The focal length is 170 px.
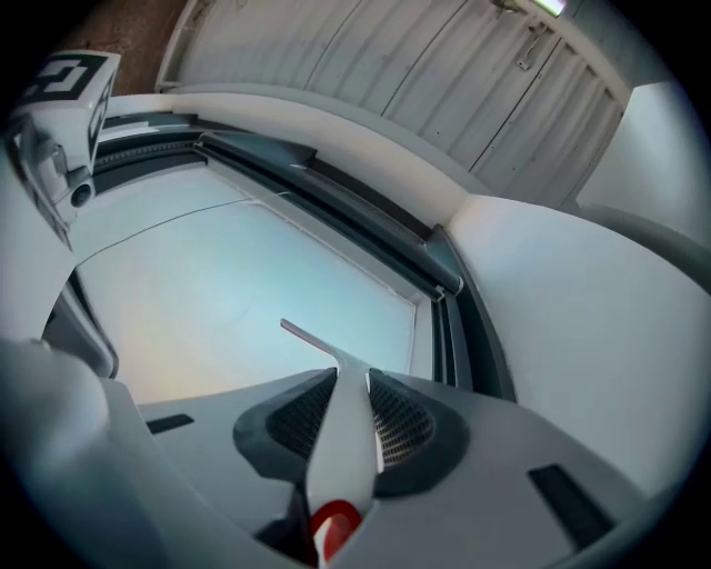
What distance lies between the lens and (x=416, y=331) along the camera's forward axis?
0.304 meters

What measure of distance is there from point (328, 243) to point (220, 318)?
26.5 centimetres

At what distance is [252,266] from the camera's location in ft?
0.790

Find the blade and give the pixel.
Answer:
(303, 332)

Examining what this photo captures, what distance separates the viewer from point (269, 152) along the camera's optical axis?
1.957 ft

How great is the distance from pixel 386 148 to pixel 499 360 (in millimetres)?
1048

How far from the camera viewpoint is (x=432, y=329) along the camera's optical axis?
262mm

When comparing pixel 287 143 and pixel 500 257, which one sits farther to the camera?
pixel 287 143

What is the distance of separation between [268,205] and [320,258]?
0.204 meters

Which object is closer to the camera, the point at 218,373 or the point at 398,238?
the point at 218,373

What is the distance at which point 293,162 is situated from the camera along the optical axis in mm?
775

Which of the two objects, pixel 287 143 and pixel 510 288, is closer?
pixel 510 288

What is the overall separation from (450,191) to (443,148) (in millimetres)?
432

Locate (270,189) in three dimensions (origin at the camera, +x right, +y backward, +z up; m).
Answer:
(-0.170, -0.295, 0.204)

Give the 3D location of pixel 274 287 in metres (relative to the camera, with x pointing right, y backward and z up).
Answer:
(-0.116, -0.236, 0.002)

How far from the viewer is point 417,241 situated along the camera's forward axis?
2.950 ft

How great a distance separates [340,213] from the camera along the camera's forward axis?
304 millimetres

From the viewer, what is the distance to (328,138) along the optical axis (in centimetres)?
81.0
